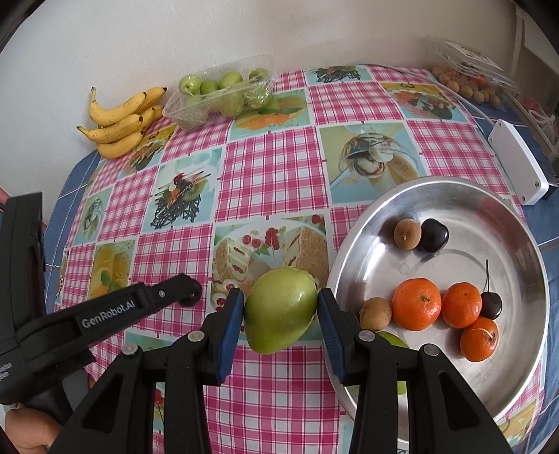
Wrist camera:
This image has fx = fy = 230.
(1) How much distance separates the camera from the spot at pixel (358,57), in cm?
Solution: Around 32.2 centimeters.
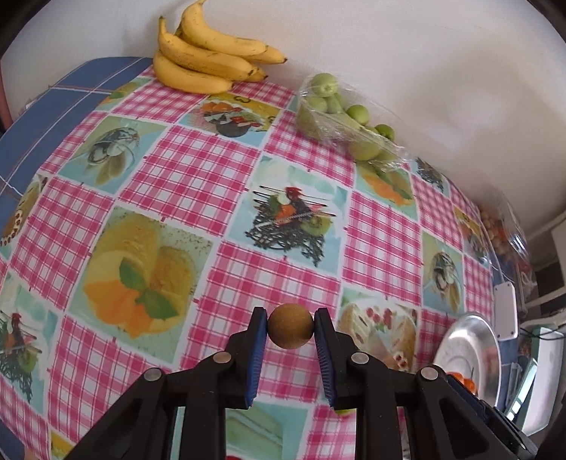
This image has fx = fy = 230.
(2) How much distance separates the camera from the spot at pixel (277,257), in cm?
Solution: Around 21.9 centimeters.
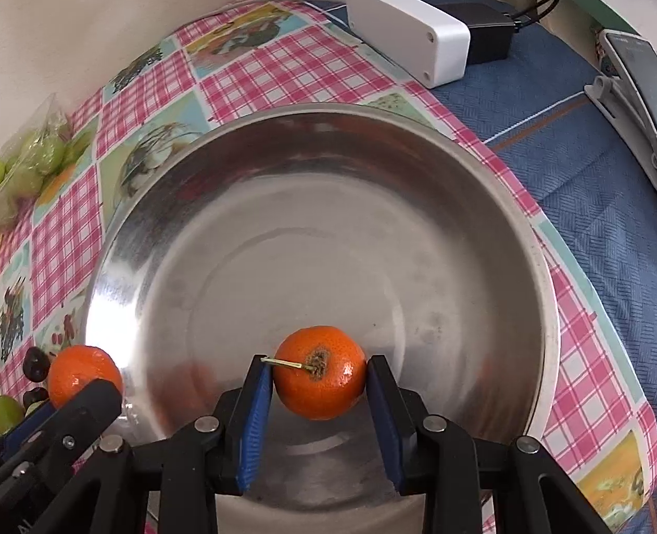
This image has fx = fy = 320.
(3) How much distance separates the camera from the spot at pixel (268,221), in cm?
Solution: Around 17.4 centimeters.
